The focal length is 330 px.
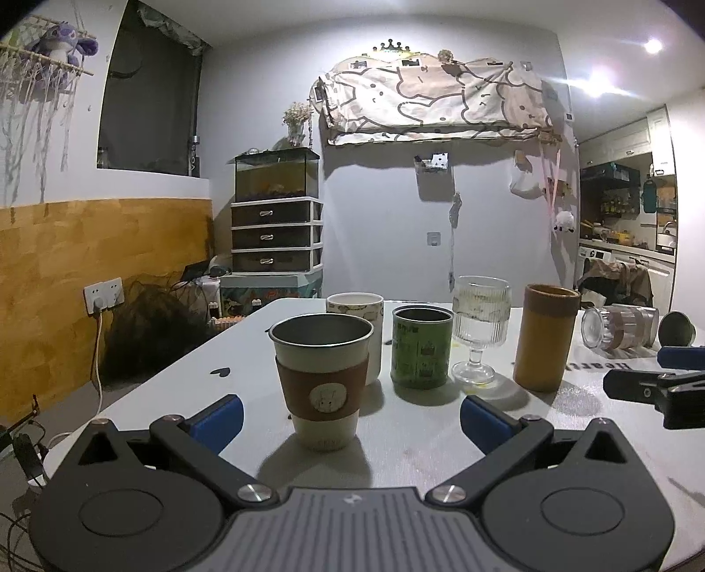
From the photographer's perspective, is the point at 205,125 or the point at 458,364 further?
the point at 205,125

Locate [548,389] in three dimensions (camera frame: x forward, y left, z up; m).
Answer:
(0.349, -0.242, -0.084)

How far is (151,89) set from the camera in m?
0.941

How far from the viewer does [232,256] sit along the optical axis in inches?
48.78

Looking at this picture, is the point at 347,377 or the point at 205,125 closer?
the point at 347,377

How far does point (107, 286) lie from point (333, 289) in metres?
0.928

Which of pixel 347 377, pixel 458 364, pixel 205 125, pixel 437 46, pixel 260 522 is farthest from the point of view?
pixel 205 125

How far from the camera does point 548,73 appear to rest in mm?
952

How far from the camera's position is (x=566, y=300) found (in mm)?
316

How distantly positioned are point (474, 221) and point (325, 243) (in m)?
0.640

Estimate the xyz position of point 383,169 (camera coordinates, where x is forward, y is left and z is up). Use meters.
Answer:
(1.253, -0.130, 0.629)

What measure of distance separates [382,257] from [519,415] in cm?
112.2

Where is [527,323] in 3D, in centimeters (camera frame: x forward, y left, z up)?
(35.5, -21.0, -0.2)

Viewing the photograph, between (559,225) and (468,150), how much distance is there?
49.4cm

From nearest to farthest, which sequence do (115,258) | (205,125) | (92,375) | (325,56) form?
1. (92,375)
2. (115,258)
3. (325,56)
4. (205,125)

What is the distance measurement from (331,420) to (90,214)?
1023 millimetres

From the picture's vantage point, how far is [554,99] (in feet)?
3.222

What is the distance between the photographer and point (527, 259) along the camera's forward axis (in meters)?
1.242

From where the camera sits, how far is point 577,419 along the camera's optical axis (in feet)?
0.930

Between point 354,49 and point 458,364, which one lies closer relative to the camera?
point 458,364

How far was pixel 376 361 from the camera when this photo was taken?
377mm

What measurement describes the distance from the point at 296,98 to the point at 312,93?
0.266 ft

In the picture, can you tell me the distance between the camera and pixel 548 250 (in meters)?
1.206
